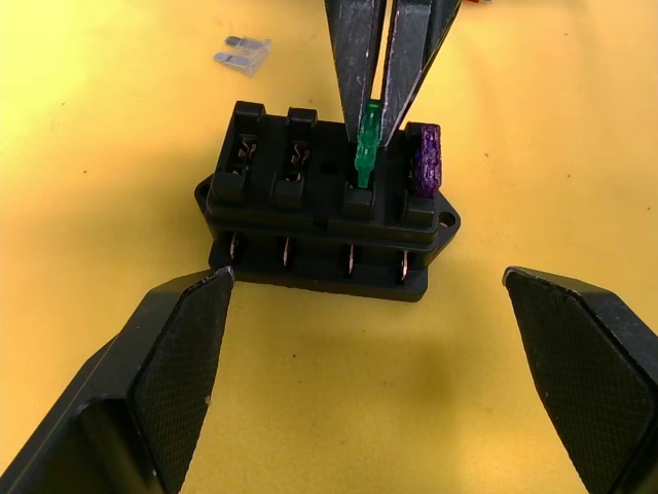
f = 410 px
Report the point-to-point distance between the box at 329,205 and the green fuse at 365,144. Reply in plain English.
They're about 0.02 meters apart.

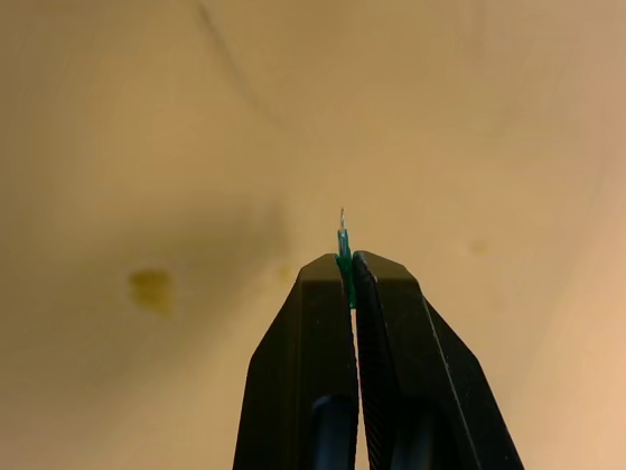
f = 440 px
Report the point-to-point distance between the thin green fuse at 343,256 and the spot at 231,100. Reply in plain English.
They're about 0.05 meters apart.

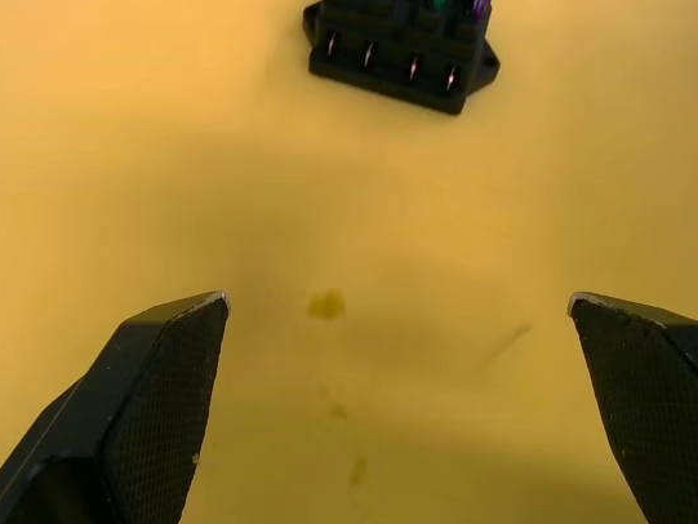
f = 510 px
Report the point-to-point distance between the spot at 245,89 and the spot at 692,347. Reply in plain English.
They're about 0.17 meters apart.

